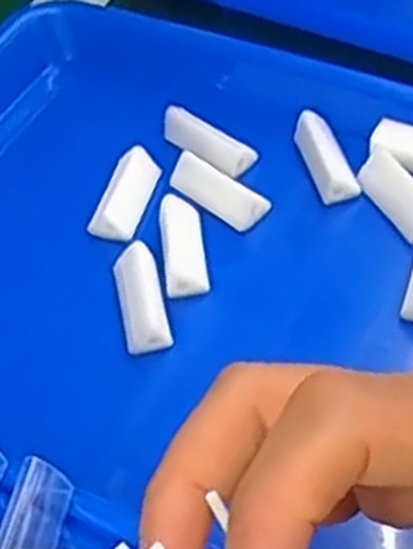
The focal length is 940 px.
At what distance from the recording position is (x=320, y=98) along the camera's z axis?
449mm

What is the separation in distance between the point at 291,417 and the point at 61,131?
0.35 metres

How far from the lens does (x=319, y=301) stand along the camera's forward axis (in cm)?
39.3

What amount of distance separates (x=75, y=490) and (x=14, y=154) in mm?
224

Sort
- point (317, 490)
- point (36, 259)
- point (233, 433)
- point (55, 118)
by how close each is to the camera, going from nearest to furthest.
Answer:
point (317, 490) → point (233, 433) → point (36, 259) → point (55, 118)

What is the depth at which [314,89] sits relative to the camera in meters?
0.45

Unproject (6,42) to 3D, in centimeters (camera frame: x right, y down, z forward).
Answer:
(-10.1, -11.7, 49.1)

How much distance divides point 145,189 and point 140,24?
0.11 meters

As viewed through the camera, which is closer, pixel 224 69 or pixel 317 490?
pixel 317 490

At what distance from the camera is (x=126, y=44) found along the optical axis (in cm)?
49.2

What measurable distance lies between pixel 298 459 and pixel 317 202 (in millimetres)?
279

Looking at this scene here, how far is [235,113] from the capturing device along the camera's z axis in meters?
0.46

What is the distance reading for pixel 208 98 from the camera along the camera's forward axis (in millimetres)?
465

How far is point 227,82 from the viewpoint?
0.47 meters

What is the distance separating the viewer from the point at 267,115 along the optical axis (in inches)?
17.90

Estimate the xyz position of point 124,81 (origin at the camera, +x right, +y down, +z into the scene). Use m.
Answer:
(-0.041, -0.097, 0.484)

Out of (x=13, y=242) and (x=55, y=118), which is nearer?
(x=13, y=242)

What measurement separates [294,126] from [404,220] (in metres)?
0.08

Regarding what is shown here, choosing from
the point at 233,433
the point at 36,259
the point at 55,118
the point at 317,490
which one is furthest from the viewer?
the point at 55,118

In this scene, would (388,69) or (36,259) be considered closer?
(36,259)

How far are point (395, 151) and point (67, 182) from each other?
0.518ft

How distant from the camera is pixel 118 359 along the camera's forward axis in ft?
1.26

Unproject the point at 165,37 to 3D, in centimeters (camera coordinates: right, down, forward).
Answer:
(-2.0, -11.9, 48.4)
